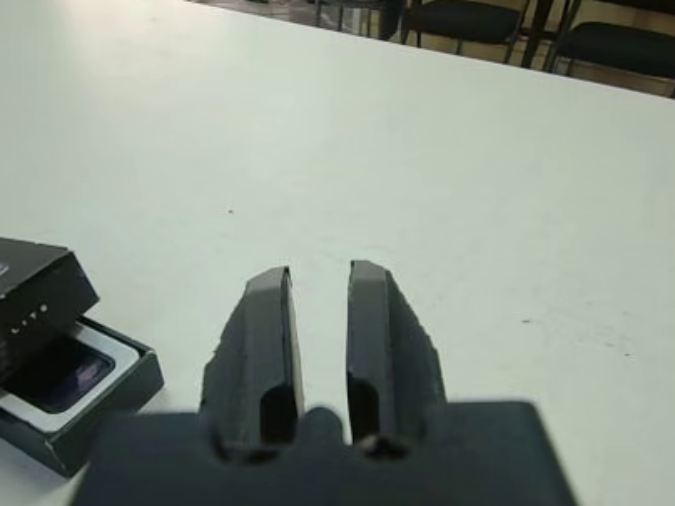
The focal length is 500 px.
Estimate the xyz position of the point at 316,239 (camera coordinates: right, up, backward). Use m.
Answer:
(-0.012, 0.008, -0.289)

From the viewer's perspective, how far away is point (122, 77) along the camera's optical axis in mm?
487

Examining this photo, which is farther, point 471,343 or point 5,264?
point 471,343

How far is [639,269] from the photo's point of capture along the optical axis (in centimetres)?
28.1

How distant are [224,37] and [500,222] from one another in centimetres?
44.9

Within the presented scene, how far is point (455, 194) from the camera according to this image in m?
0.34

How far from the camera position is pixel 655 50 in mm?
1991

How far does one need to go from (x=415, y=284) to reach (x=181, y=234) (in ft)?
0.45

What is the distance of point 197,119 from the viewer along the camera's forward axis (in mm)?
419

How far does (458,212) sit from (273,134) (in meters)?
0.17

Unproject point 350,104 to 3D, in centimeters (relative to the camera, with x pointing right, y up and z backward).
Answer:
(1.1, 13.3, -46.0)

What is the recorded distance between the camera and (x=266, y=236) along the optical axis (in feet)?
0.95

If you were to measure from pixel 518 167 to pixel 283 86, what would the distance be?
239 mm

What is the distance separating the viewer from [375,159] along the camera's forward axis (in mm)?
375

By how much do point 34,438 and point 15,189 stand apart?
0.711ft

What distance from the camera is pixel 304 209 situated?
0.32 metres

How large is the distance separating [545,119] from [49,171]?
15.79 inches

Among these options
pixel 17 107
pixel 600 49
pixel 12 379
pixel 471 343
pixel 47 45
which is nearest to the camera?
pixel 12 379

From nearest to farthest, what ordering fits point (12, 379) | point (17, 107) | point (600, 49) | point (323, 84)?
point (12, 379) → point (17, 107) → point (323, 84) → point (600, 49)

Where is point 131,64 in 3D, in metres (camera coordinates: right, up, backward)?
(-0.210, 0.191, -0.521)

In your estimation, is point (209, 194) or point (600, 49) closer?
point (209, 194)

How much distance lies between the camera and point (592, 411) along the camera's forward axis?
0.657ft

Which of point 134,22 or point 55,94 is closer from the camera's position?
point 55,94
